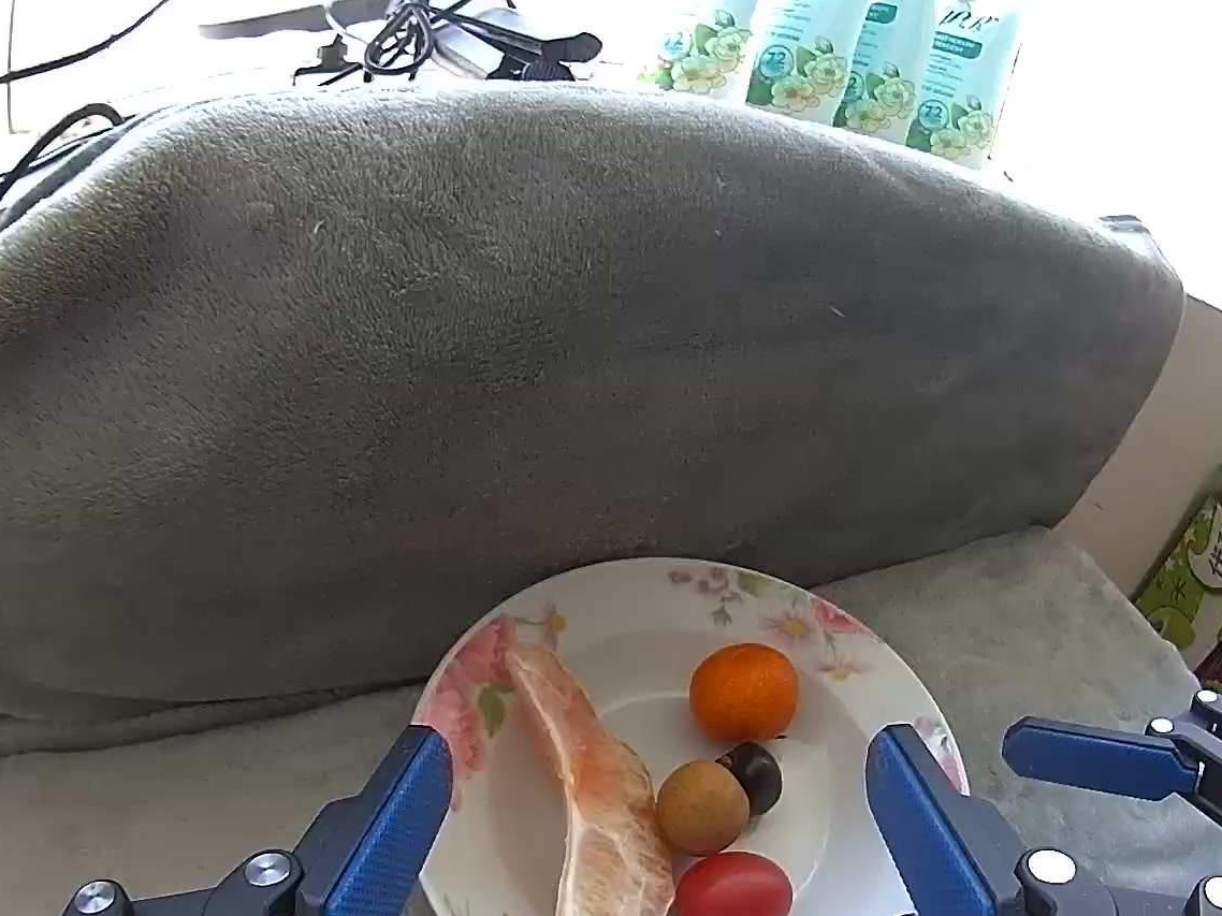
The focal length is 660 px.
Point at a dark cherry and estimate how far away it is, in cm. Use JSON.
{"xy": [756, 774], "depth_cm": 19.7}
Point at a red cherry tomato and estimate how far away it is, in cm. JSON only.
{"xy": [735, 903], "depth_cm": 16.0}
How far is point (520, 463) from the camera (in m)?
0.187
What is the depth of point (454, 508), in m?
0.185
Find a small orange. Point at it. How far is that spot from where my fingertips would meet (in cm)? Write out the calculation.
Where the fingertips would meet: at (659, 729), depth ≈ 13.1 cm
Small orange: at (743, 694), depth ≈ 21.1 cm
Forward = object depth - fingertip depth = 21.1 - 13.1 = 8.0 cm
Right of the fingertips ≈ 2.7 cm
Down from the fingertips ≈ 1.0 cm
Straight-line distance = √(forward² + right² + down²) = √(8.0² + 2.7² + 1.0²) = 8.5 cm
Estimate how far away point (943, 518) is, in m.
0.313
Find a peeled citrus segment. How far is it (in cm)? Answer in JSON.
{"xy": [604, 817], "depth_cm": 16.6}
